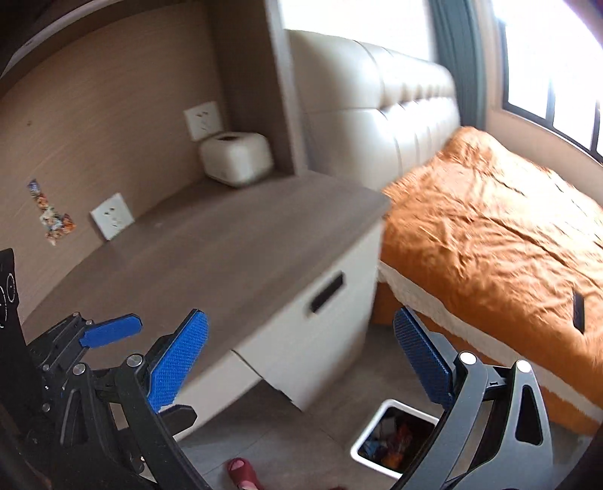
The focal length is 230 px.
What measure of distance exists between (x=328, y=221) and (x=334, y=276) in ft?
0.27

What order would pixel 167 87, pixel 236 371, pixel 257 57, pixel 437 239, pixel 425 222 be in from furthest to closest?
pixel 425 222
pixel 437 239
pixel 167 87
pixel 257 57
pixel 236 371

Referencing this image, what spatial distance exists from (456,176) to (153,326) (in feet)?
4.03

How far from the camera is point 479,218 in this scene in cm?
67.3

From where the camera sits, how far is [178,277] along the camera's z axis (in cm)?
28.7

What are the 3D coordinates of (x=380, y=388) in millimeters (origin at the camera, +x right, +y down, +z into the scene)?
(325, 577, 779)

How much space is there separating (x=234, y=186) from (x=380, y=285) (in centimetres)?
53.9

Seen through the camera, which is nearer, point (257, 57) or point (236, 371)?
point (236, 371)

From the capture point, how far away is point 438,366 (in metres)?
0.07

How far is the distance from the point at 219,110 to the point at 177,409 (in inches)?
23.56

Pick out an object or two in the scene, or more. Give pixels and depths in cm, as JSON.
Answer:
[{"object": "bed", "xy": [489, 225], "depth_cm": 63.8}]

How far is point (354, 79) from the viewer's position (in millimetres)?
529

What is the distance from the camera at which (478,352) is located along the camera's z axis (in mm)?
518

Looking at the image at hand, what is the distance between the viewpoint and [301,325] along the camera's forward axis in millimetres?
338

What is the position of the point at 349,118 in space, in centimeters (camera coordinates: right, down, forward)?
(13.6, -36.0, 56.9)

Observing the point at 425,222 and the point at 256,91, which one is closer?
the point at 256,91

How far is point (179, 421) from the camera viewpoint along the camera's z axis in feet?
0.25

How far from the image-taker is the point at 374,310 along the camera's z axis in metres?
0.83
